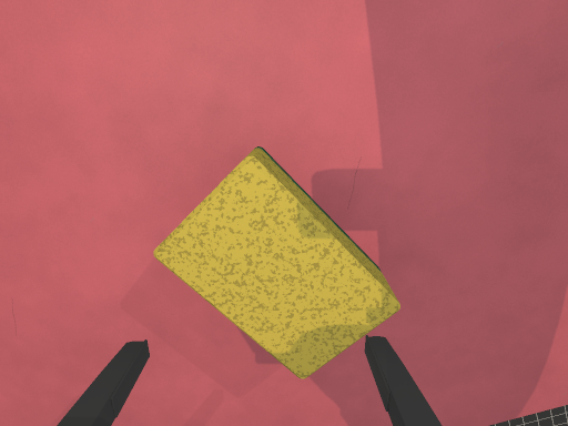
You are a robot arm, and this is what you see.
In this image, pixel (37,310) sits on the gripper's left.
Aligning the claw with the sponge at pixel (279,266) in the gripper frame takes 8 millimeters right and 14 millimeters up.
As shown by the wrist cam, the gripper reaches pixel (9,143) in aim by moving up.
